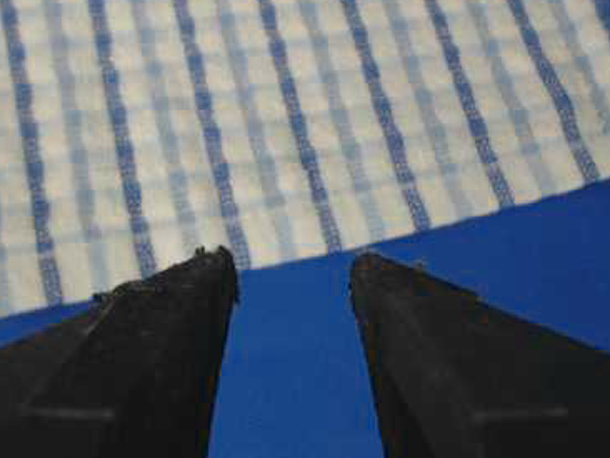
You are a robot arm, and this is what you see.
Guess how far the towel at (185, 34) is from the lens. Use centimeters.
Looks like 33.9 cm.
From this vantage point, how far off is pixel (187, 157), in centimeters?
The camera is 32.3 cm from pixel (187, 157).
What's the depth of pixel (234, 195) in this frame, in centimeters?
Its depth is about 31.9 cm.
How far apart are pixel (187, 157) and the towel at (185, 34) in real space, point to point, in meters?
Best guess: 0.043 m.
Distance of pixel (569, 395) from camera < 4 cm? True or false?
False.
